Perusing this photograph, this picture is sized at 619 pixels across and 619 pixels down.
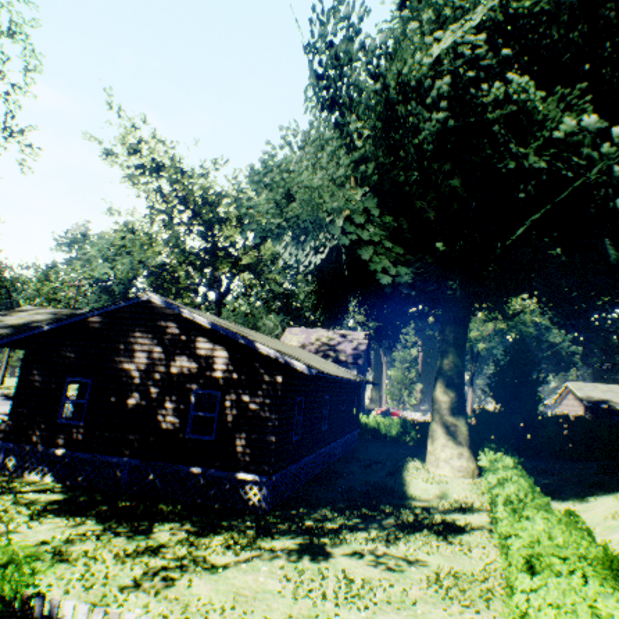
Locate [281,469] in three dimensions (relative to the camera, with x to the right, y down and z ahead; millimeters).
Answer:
(-897, 5397, 15656)

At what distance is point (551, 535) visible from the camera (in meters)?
7.26

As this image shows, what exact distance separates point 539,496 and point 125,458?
13.0m

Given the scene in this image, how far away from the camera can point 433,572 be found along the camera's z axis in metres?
10.6

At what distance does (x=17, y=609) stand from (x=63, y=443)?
12.8m

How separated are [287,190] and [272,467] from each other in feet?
40.4

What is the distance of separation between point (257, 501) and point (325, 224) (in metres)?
12.7

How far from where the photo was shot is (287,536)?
1252 centimetres

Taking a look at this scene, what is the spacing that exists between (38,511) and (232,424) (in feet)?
18.2

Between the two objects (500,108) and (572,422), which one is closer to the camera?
(500,108)

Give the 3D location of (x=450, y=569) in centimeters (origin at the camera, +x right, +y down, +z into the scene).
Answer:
(338, 612, 1072)

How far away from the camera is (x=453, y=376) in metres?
22.0

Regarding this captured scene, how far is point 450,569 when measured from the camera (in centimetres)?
1072

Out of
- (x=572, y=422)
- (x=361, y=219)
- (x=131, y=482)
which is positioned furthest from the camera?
(x=572, y=422)

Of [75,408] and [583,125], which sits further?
[75,408]

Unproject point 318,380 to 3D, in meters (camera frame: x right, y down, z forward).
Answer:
(0.49, 3.14, 20.29)

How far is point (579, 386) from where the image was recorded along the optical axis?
46.2m

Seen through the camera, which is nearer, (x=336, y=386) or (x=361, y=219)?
(x=361, y=219)

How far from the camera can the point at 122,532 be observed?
39.6 ft

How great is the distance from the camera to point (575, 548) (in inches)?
261

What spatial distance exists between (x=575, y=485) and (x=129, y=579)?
69.6 ft

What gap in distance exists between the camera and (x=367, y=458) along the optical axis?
27007 mm

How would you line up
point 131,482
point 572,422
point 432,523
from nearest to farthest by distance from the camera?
point 432,523, point 131,482, point 572,422
